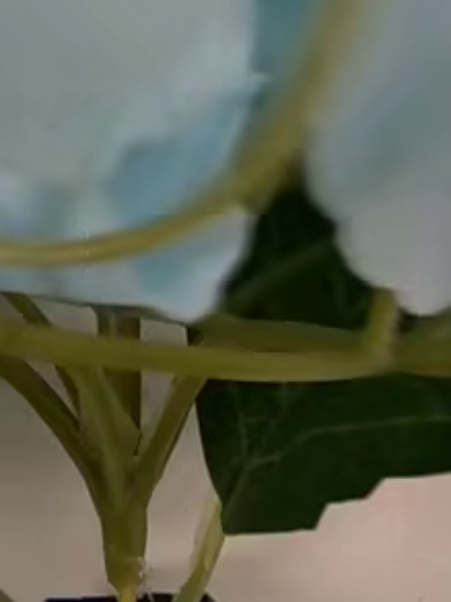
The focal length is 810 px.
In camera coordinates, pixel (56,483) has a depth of 10.3 cm.
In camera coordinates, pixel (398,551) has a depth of 11.5 cm.
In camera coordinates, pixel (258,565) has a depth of 11.3 cm.
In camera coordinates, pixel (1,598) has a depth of 11.1 cm.
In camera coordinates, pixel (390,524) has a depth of 11.5 cm.
